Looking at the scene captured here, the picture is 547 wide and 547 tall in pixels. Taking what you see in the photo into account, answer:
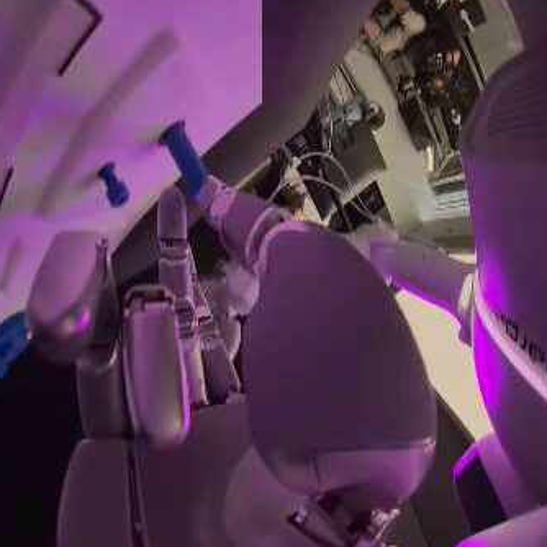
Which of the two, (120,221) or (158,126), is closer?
(158,126)

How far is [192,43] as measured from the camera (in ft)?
0.270

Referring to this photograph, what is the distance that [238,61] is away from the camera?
124mm

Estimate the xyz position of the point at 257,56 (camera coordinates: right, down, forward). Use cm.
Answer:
(-0.8, -13.1, 13.6)

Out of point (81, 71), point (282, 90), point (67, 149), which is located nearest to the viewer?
point (81, 71)

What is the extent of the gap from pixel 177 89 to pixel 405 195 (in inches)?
130.13

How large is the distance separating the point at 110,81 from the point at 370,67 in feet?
10.567

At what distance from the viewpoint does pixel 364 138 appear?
1355 millimetres

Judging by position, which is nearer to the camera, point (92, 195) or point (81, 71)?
point (81, 71)

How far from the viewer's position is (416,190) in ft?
8.800

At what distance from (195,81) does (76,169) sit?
0.266 ft

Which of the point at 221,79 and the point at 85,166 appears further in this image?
the point at 221,79

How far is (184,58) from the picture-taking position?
8.7 cm

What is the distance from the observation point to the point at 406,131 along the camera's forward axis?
2.458 meters

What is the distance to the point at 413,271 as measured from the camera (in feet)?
1.399

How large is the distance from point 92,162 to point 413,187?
342.3 cm

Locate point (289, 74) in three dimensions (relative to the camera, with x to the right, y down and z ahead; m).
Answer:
(0.021, -0.173, 0.204)

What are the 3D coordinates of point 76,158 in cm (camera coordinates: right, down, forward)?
(-9.6, -4.6, 7.4)

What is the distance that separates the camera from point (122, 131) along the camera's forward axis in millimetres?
89

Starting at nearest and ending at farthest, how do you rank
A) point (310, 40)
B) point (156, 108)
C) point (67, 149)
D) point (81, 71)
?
1. point (81, 71)
2. point (67, 149)
3. point (156, 108)
4. point (310, 40)

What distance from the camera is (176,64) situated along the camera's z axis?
0.282 feet

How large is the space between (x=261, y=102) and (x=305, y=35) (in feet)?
0.286

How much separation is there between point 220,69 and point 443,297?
0.480 m
